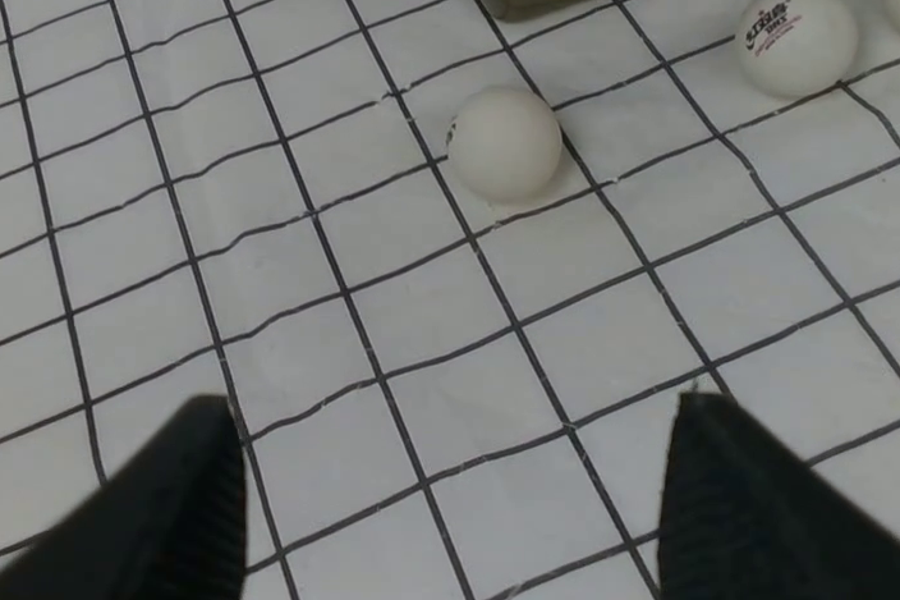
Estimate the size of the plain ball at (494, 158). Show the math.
Real size ~ 3.9 cm
Edge pixels: (471, 190), (539, 99)
Apparent size = sqrt((539 - 471)**2 + (190 - 99)**2) = 114 px
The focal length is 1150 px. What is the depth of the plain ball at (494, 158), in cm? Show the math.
Distance = focal length * real size / apparent size = 1150 * 3.9 / 114 = 39.3 cm
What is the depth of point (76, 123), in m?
0.468
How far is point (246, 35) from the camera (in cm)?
48.2
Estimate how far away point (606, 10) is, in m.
0.455
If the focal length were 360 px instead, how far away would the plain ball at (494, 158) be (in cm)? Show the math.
Distance = focal length * real size / apparent size = 360 * 3.9 / 114 = 12.3 cm
